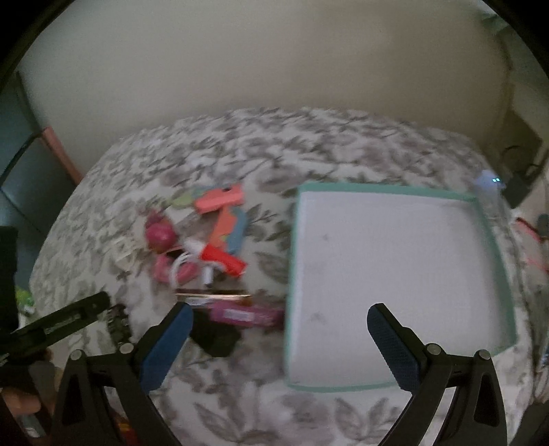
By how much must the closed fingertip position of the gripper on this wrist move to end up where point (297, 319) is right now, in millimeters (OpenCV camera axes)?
(19, 43, 76)

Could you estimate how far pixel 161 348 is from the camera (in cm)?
6.8

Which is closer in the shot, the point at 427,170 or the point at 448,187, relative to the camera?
the point at 448,187

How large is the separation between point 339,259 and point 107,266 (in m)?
0.372

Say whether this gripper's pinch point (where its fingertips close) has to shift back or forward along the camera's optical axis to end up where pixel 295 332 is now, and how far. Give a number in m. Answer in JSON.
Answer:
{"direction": "forward", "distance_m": 0.069}

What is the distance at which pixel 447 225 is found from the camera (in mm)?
230

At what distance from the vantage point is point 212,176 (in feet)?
1.127

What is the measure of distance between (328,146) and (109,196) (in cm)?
51.5

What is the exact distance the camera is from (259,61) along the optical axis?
1.289ft

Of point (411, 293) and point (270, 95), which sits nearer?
point (411, 293)

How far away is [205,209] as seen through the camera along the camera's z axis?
0.895ft

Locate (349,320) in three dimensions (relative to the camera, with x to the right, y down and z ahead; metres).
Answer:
(0.072, 0.080, 0.197)

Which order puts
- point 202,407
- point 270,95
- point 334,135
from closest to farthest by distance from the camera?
point 202,407, point 334,135, point 270,95

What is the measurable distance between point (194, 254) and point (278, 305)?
0.357ft

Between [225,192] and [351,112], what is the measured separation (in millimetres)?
374

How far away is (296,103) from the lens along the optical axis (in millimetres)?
479

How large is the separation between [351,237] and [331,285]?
0.216 feet

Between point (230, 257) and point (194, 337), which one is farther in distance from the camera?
point (230, 257)

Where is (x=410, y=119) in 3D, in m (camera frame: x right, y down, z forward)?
(0.354, -0.329, 0.413)

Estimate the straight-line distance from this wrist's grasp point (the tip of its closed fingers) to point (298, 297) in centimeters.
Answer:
9.3

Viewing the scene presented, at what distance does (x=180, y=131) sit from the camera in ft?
1.605

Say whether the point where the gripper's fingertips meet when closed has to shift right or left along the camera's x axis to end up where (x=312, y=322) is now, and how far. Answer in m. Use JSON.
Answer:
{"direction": "right", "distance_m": 0.034}

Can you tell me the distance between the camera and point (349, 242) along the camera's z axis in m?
0.242

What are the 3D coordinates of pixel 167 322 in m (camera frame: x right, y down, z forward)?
(-0.049, 0.036, 0.080)

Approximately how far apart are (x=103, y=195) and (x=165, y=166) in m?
0.214

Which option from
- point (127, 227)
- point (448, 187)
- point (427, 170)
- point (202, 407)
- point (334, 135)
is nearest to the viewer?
point (202, 407)

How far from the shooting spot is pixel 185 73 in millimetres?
434
